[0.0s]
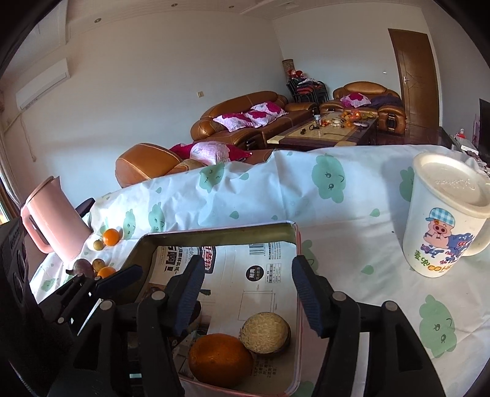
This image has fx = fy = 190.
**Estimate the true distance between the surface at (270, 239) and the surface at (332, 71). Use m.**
4.40 m

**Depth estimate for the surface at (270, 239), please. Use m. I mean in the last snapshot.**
0.20 m

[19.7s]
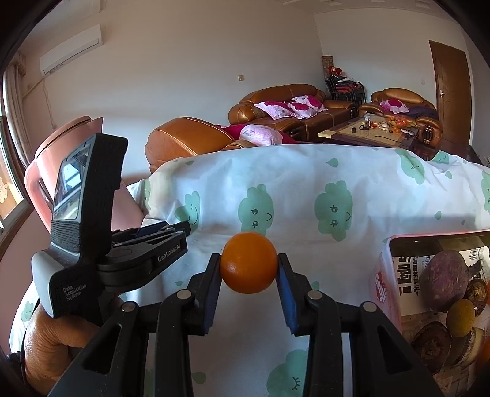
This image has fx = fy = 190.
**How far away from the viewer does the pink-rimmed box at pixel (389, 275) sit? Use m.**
0.09 m

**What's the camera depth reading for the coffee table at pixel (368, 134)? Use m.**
1.25 m

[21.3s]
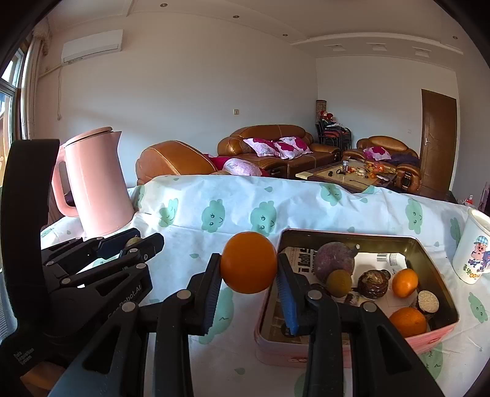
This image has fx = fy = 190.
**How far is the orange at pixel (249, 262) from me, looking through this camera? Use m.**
0.10 m

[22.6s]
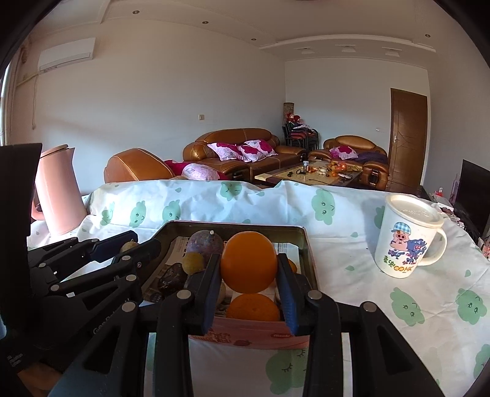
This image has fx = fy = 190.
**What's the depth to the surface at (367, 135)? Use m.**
3.24 m

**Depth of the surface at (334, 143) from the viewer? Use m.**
3.46 m

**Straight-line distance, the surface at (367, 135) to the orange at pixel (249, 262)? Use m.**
4.43 m

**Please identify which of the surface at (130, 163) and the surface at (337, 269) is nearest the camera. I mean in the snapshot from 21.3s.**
the surface at (337, 269)

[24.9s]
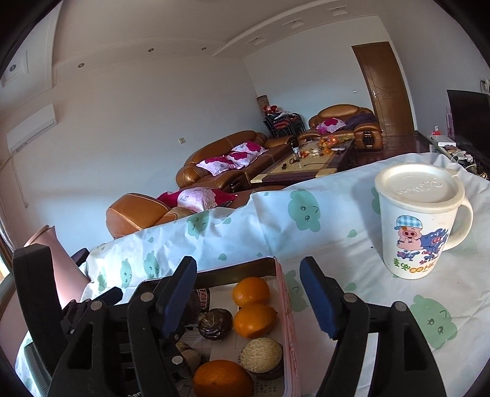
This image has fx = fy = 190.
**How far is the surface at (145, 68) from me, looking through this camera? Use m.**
2.07 m

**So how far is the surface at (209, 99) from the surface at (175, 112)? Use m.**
0.85 m

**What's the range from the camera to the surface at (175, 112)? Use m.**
2.59 m

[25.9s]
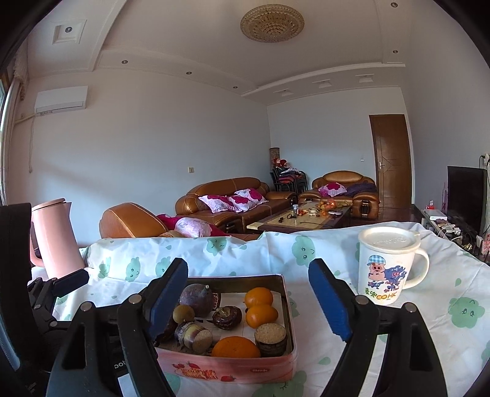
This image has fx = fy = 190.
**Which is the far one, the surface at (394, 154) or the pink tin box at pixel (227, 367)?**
the surface at (394, 154)

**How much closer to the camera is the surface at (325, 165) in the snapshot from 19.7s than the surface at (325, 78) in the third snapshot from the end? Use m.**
3.10 m

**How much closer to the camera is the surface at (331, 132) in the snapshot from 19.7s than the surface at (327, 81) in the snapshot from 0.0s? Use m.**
1.68 m

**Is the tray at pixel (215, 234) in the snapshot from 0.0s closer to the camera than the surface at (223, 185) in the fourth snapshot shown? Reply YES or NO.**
YES

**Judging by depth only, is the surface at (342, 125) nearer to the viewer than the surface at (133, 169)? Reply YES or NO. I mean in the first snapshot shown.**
NO

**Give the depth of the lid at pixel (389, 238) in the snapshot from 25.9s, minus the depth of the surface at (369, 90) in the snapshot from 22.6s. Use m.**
-2.60 m

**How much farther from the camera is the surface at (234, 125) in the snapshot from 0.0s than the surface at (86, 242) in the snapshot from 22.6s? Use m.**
2.07 m

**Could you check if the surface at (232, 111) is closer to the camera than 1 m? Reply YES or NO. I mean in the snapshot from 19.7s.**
NO

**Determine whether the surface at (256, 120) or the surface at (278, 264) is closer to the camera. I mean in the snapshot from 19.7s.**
the surface at (278, 264)

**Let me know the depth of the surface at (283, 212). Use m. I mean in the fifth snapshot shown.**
0.26 m

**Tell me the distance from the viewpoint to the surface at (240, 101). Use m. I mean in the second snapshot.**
2.40 m

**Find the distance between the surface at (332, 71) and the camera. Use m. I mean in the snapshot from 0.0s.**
2.87 m

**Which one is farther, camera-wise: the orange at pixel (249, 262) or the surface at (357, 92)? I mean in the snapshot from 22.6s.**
the surface at (357, 92)

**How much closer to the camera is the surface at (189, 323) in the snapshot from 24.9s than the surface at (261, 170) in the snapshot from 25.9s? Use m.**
4.23 m

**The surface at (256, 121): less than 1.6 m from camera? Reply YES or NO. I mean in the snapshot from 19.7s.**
NO

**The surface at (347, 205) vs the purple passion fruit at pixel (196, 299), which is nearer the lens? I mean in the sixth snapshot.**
the purple passion fruit at pixel (196, 299)

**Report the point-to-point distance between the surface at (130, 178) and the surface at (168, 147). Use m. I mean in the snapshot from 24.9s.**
0.76 m

